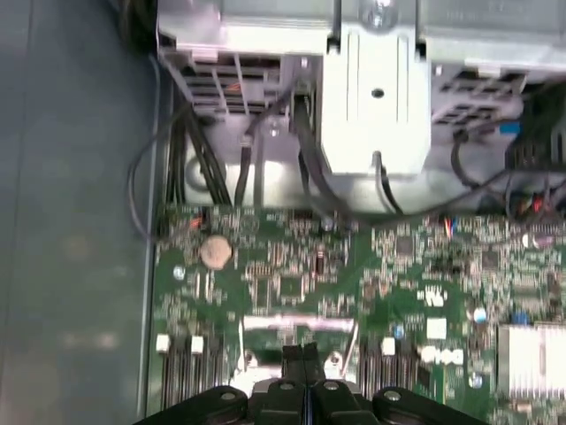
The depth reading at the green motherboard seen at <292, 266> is 9.0 inches.
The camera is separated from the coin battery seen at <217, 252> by 8.7 inches.
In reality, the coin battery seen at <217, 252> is 0.9 inches wide.
